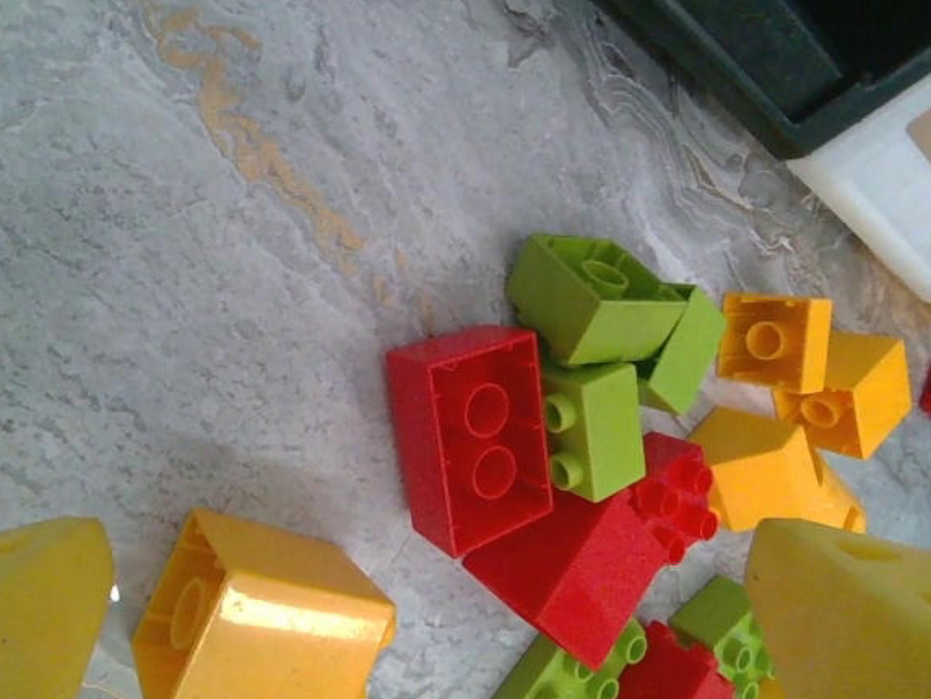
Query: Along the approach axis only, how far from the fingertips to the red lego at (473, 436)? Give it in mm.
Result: Close to 60 mm.
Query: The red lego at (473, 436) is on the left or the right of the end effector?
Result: The red lego at (473, 436)? right.
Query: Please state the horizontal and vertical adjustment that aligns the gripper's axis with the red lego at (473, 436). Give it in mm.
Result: Shift 11 mm to the right and 23 mm down.
